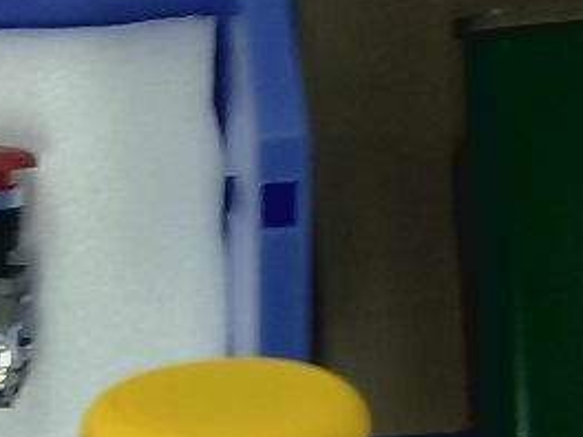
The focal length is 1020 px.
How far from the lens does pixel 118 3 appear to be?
12.67 inches

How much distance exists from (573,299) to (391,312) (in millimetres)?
80

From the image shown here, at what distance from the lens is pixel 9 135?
0.325 meters

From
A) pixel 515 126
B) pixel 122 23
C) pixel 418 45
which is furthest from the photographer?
pixel 418 45

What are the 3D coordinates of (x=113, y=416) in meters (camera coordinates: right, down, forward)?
(-0.025, 0.028, 0.142)

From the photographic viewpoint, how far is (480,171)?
309 mm

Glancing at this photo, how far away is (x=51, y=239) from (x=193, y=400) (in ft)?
0.639

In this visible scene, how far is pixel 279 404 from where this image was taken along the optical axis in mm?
145

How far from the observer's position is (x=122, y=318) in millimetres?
333

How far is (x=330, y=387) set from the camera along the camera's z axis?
150mm

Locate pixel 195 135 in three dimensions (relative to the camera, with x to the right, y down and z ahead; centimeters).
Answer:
(-3.1, -2.7, 33.1)

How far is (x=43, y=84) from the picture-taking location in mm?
325

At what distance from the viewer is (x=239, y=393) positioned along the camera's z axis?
14.8 cm

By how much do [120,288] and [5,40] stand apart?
89 mm

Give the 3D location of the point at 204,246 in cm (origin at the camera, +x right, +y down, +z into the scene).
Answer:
(-2.9, 0.9, 33.4)

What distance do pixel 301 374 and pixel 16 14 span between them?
8.29 inches

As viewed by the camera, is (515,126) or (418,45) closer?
(515,126)

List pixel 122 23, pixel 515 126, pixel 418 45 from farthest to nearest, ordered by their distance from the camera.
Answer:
pixel 418 45 → pixel 122 23 → pixel 515 126

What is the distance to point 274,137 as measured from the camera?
0.742 ft

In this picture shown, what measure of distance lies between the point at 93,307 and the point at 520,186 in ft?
0.455

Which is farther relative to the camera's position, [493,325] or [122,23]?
[122,23]

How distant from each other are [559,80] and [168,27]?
12.0 centimetres

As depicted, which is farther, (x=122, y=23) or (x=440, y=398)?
(x=440, y=398)
